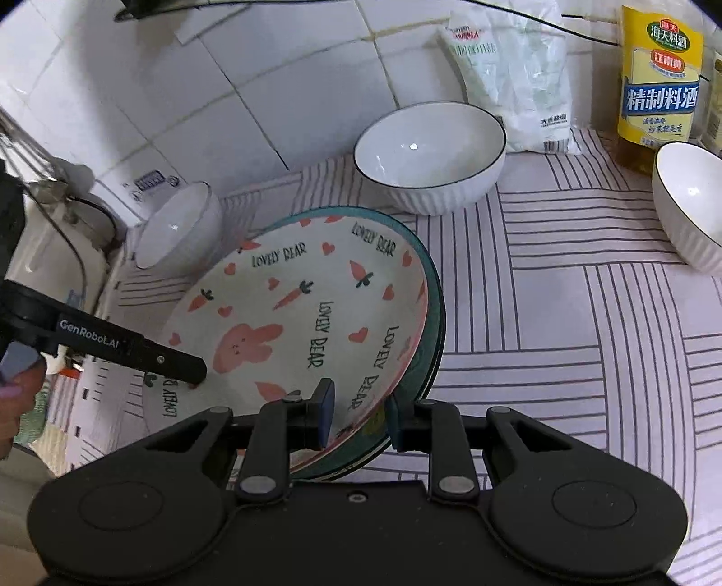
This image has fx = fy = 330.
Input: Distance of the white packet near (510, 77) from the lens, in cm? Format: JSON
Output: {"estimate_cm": 19.9}
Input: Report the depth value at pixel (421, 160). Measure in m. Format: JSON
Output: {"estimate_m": 0.276}
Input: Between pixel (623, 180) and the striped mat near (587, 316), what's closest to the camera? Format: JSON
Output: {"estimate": "striped mat near (587, 316)"}
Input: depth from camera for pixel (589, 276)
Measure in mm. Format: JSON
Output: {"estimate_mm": 199}
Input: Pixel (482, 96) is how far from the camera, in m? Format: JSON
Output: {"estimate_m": 0.225}
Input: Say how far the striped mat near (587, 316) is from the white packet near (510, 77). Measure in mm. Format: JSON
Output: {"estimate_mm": 195}
